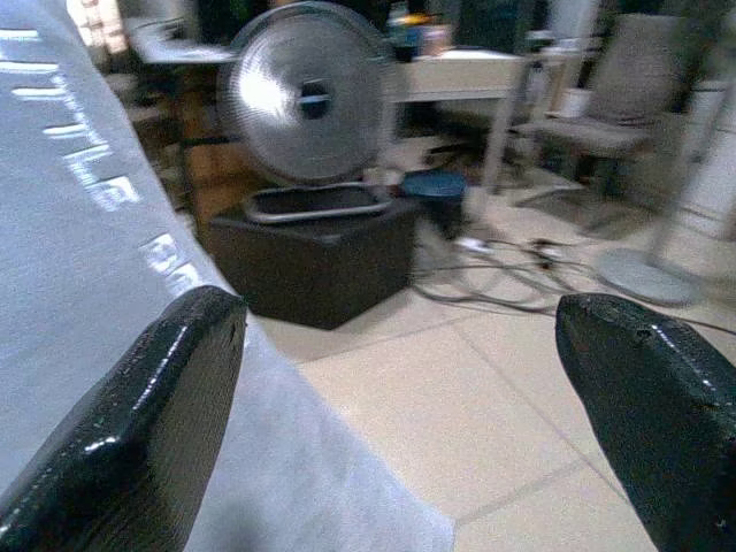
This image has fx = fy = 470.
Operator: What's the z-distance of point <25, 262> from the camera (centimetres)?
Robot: 14.7 centimetres
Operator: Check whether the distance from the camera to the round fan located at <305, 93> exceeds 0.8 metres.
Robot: Yep
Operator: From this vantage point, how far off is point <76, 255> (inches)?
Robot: 6.2 inches
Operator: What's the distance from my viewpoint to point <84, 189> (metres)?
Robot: 0.171 metres
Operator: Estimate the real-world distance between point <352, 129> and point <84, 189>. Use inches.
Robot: 40.9 inches
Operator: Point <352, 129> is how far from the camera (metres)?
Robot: 1.156 metres
